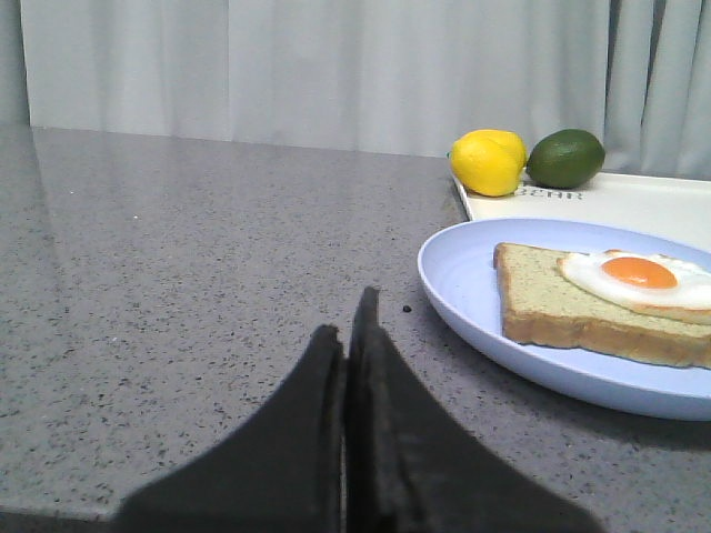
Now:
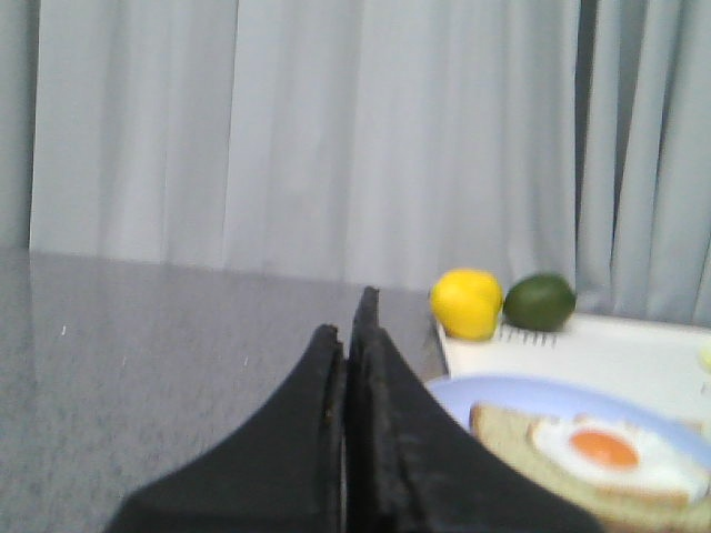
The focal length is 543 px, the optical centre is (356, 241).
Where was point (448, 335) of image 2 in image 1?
[468, 192]
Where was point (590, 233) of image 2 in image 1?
[622, 86]
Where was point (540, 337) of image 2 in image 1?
[565, 192]
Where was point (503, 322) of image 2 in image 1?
[526, 181]
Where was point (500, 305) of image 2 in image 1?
[524, 162]
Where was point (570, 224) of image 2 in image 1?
[601, 76]
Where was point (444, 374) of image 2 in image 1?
[466, 221]
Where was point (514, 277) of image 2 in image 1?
[538, 138]
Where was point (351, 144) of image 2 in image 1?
out of view
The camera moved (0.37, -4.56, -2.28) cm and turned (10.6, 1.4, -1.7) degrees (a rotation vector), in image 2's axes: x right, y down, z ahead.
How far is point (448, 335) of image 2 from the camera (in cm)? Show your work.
In image 1: (468, 192)
Lens distortion: small
With the camera's turn undone = (468, 192) rotated by (-10.6, -1.4, 1.7) degrees = (454, 296)
Shift in y = 296 - 335 = -39 px
Pixels from centre = 296 - 241 = 55 px
Depth = (focal length * move down - pixels from centre * move ahead) / shift = (543 * (-4.56) - 55 * (-2.28)) / (-39) = (-2476.08 - (-125.4)) / (-39) = -2350.68 / (-39) = 60.3 cm
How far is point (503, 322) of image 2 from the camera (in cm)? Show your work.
In image 1: (526, 181)
Lens distortion: small
With the camera's turn undone = (526, 181) rotated by (-10.6, -1.4, 1.7) degrees = (511, 287)
Shift in y = 287 - 322 = -35 px
Pixels from centre = 287 - 241 = 46 px
Depth = (focal length * move down - pixels from centre * move ahead) / shift = (543 * (-4.56) - 46 * (-2.28)) / (-35) = (-2476.08 - (-104.88)) / (-35) = -2371.2 / (-35) = 67.7 cm
